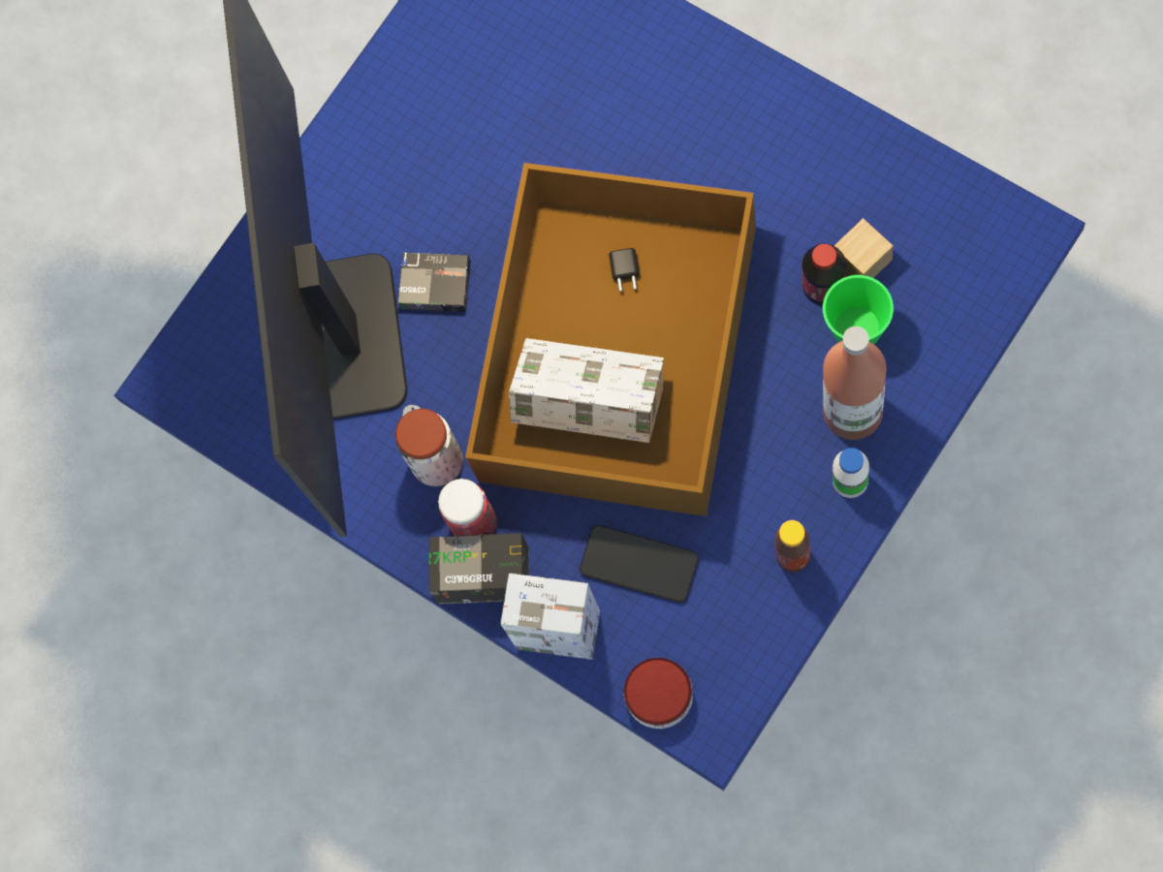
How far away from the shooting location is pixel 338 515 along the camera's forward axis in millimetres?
2912

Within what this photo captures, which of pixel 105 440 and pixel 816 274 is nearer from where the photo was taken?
pixel 816 274

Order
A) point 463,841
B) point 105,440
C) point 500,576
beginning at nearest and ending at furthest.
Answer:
point 500,576 < point 463,841 < point 105,440

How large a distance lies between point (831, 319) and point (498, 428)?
454 millimetres

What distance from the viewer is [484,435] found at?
3043mm

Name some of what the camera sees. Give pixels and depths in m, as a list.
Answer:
- jar (428, 447): 2.966 m
- cube (864, 250): 3.071 m

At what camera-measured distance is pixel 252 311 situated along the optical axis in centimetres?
318.9

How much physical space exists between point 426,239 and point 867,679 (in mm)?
989

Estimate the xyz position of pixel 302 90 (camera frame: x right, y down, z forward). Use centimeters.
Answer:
(-46.4, -57.5, 396.5)

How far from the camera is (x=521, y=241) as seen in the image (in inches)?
122.36

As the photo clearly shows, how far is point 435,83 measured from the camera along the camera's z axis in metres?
3.254

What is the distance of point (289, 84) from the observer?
309.2 centimetres

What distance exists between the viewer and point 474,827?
11.812ft

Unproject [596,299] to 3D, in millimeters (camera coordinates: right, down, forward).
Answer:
(20, -180, 3142)

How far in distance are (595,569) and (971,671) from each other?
0.817m

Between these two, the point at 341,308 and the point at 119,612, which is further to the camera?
the point at 119,612

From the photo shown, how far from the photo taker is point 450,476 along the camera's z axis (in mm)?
3070

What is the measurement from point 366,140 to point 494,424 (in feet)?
1.466
